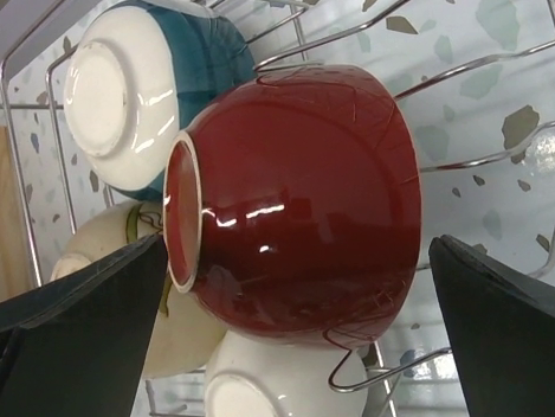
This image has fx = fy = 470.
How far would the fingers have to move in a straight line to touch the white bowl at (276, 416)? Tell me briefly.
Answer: Looks like 4.0 inches.
